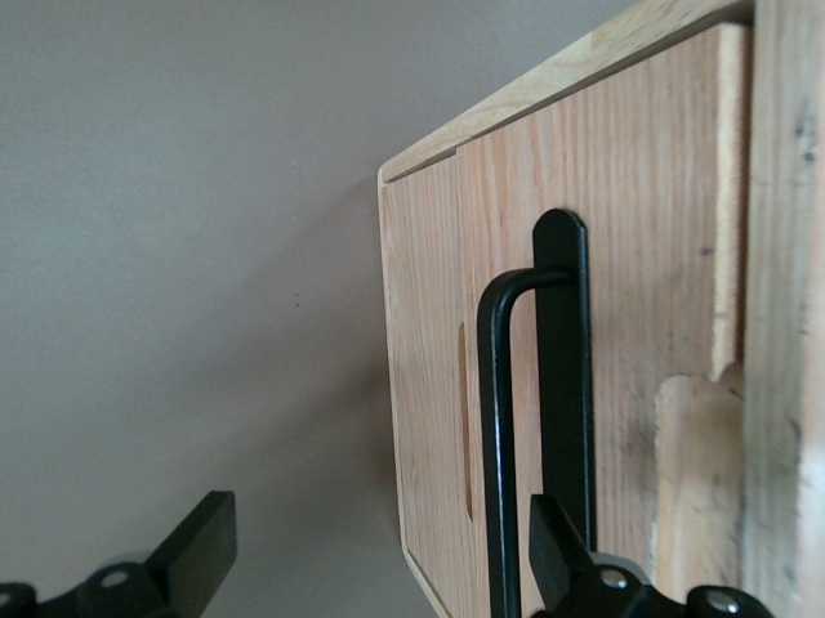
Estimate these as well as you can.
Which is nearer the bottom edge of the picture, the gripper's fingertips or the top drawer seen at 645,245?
the gripper's fingertips
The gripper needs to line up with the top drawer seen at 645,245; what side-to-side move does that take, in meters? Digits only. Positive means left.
-0.07
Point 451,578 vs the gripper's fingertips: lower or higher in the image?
lower
